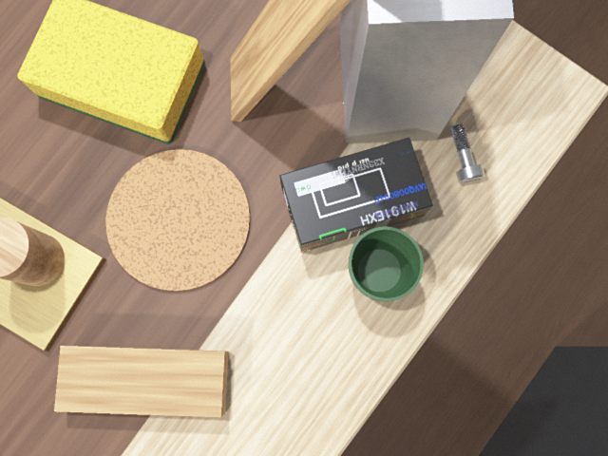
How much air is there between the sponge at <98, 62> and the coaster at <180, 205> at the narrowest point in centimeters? 0.6 cm
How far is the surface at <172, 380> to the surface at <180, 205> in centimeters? 12.2 cm
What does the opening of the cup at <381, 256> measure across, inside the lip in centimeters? 4.4 cm
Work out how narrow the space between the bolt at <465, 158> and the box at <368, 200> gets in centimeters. 3.0 cm
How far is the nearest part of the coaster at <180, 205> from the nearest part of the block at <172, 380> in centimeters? 4.0 cm
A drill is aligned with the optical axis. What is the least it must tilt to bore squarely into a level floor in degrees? 10 degrees
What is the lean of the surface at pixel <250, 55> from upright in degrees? 23 degrees
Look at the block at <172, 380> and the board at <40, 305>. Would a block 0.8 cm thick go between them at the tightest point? yes
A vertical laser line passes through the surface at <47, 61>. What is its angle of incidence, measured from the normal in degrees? 0 degrees
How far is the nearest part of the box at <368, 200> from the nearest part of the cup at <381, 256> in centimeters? 0.4 cm
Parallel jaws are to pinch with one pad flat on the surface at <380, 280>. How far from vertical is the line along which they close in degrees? 0 degrees
